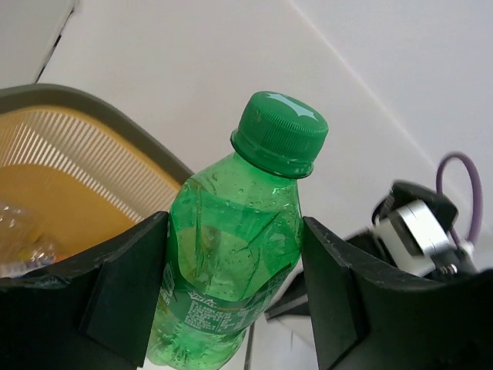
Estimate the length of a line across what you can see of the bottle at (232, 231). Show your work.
Physical span ~ 5.6 cm
Endpoints: (170, 218), (300, 247)
Apparent span = sqrt((300 - 170)**2 + (247 - 218)**2) = 133 px
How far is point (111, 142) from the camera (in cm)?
37.7
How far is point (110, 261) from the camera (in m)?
0.085
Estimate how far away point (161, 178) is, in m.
0.395
